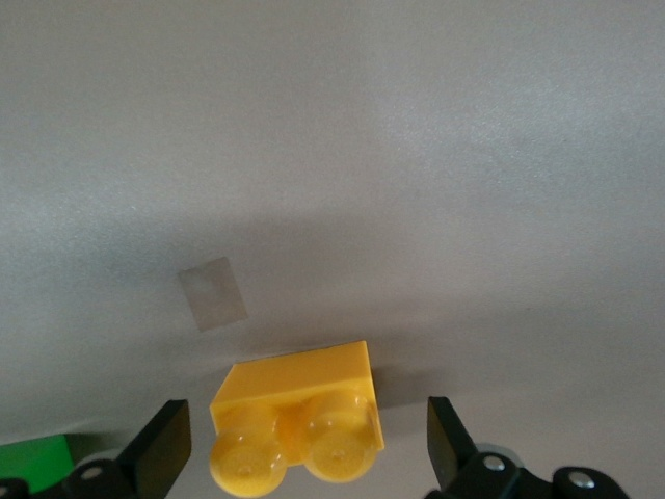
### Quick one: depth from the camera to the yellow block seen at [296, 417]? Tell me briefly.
It's 0.154 m away.

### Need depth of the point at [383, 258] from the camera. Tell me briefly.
About 0.183 m.

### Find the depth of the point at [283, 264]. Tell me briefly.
Somewhere near 0.183 m.

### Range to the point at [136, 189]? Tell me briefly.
Close to 0.177 m.

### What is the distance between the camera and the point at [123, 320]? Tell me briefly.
The camera is 0.186 m from the point at [123, 320].

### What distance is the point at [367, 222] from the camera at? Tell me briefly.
The camera is 0.180 m from the point at [367, 222].

